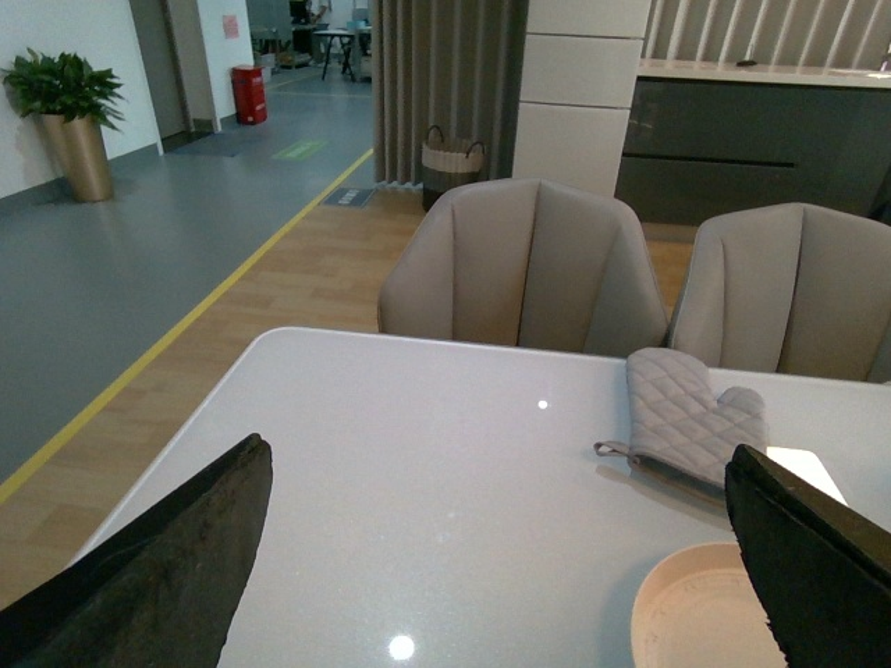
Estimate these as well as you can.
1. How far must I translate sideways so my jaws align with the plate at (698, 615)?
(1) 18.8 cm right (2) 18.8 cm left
(1)
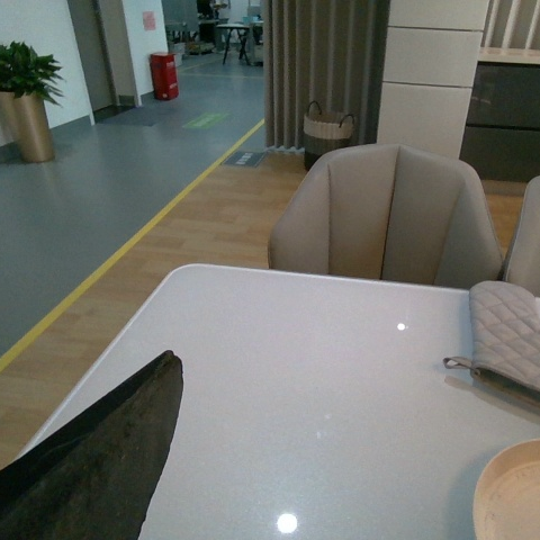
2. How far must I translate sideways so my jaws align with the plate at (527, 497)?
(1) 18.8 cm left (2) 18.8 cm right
(2)
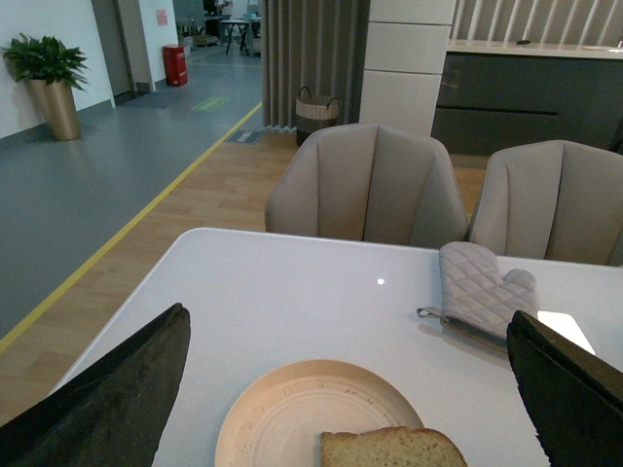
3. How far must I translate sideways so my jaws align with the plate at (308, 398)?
1.2 cm left
